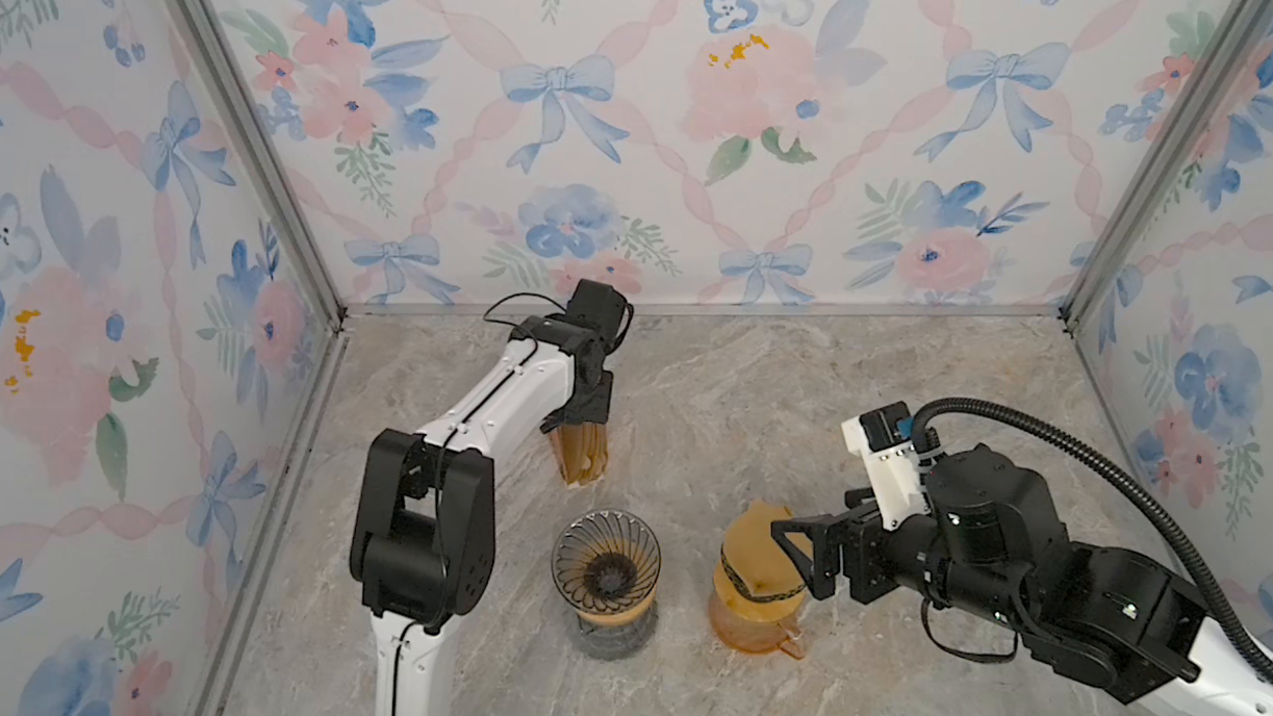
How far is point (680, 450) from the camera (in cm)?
108.0
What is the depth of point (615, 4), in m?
0.93
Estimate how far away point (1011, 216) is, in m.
1.16
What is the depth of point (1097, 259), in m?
1.20
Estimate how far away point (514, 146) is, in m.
1.07
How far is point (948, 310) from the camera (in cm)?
128.1
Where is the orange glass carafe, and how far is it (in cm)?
(761, 636), 90.0 cm
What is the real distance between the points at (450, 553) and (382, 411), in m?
0.62
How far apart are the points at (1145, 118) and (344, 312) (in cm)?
120.9
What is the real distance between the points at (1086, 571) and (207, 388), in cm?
91.6
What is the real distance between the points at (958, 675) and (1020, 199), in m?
0.68
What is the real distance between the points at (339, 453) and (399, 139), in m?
0.43
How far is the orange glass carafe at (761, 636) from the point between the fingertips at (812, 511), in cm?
27.1
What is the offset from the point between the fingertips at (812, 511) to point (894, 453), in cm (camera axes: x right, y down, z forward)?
4.0, -6.1, -11.0
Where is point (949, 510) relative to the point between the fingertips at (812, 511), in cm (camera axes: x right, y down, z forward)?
5.0, -3.1, -19.6
